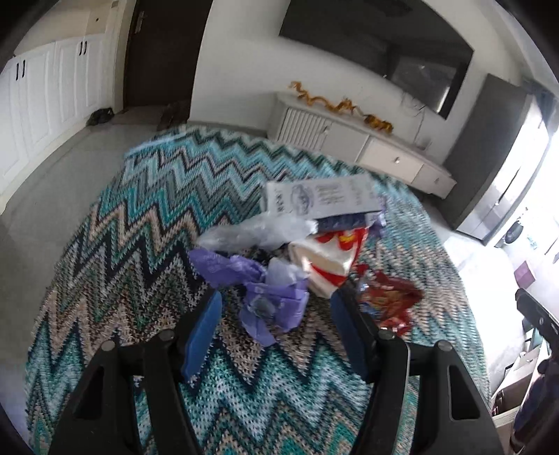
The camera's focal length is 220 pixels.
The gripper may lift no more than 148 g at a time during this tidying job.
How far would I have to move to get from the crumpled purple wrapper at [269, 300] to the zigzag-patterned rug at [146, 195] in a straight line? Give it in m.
0.20 meters
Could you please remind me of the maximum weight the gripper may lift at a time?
148 g
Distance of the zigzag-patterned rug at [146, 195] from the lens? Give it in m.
0.22 meters
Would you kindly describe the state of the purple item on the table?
The purple item is crumpled.
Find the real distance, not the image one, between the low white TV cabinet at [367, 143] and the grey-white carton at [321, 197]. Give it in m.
1.33 meters
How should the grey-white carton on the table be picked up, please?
Grip its sides gently, without crushing it
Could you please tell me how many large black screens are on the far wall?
One screen
